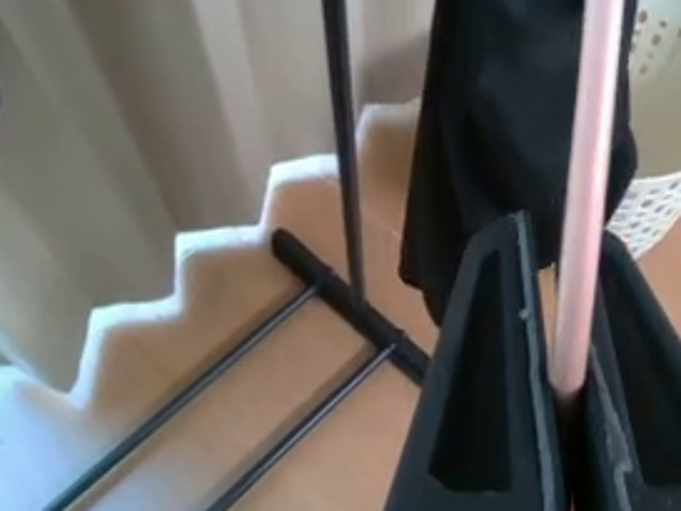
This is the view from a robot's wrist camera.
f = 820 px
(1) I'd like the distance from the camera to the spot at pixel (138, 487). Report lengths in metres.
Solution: 1.21 m
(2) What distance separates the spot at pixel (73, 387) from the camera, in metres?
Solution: 1.30 m
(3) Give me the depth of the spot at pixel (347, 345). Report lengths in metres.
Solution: 1.30 m
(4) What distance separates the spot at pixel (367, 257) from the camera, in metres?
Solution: 1.37 m
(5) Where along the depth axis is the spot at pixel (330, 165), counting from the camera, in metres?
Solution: 1.47 m
